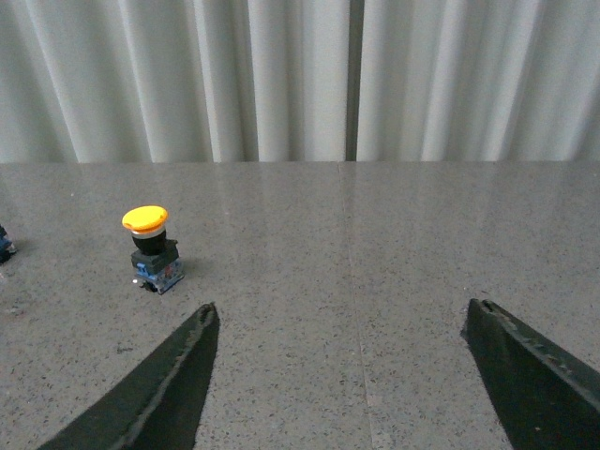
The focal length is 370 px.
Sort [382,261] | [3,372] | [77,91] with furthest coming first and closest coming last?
1. [77,91]
2. [382,261]
3. [3,372]

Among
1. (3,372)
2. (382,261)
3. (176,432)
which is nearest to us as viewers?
(176,432)

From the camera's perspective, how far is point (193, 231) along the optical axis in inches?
17.97

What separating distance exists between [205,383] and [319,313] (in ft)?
0.808

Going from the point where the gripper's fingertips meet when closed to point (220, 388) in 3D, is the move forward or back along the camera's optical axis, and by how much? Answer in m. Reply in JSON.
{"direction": "forward", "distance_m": 0.165}

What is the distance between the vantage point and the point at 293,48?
0.609 metres

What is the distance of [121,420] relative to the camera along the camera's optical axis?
0.198ft

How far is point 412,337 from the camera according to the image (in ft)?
1.001

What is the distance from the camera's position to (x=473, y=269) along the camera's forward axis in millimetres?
385

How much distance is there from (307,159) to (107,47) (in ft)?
1.262

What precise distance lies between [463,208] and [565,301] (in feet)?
0.620

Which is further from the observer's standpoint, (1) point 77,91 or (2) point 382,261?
(1) point 77,91

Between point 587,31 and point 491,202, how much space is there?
0.318 meters

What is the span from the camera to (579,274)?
37.8cm

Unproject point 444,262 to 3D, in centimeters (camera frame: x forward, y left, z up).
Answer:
(39.6, -15.4, -3.5)

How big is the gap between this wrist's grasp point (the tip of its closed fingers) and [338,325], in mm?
226

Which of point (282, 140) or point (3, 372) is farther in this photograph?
point (282, 140)

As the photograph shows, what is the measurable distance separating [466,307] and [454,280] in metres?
0.039

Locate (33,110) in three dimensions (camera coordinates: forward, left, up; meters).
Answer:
(0.667, 0.482, 0.215)

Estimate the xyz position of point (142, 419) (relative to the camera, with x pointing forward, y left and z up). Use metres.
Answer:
(0.061, 0.026, -0.031)

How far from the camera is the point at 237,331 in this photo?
312 mm

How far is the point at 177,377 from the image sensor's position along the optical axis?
0.239 ft

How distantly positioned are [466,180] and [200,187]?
41.6 centimetres

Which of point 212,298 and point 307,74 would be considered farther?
point 307,74

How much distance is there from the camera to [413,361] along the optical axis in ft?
0.934

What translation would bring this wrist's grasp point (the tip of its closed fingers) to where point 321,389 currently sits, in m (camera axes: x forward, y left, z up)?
(0.164, -0.007, -0.091)

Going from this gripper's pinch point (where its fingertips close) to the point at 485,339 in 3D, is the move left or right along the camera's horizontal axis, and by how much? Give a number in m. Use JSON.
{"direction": "right", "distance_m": 0.037}
